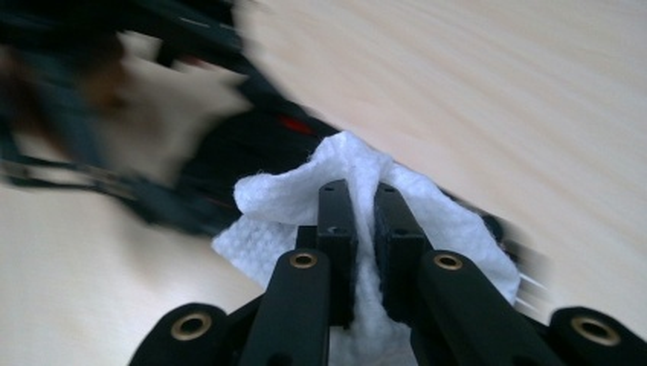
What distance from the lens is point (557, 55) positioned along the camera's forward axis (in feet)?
0.770

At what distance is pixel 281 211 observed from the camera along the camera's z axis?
98mm

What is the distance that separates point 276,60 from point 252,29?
0.150ft

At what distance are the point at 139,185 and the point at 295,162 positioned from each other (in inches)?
2.36

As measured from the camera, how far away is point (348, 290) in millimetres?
74

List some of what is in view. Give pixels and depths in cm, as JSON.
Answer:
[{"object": "white wet wipe", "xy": [305, 199], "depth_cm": 10.1}]

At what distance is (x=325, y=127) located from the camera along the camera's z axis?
0.473ft

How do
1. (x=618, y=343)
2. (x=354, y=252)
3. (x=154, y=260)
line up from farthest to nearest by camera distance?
(x=154, y=260) → (x=354, y=252) → (x=618, y=343)

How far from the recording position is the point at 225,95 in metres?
0.209

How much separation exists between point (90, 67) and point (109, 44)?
0.014m

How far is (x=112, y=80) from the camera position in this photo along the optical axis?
6.96 inches

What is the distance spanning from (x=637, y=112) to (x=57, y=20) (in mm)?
298

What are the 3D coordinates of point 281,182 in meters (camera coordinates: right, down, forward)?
(-0.012, 0.000, 0.097)

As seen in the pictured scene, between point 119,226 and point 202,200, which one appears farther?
point 119,226

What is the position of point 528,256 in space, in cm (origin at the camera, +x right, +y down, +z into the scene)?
(9.1, 3.3, 14.6)

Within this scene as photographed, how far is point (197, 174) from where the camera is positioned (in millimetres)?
143

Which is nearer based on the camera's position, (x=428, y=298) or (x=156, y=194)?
(x=428, y=298)

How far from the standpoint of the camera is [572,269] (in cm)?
14.3
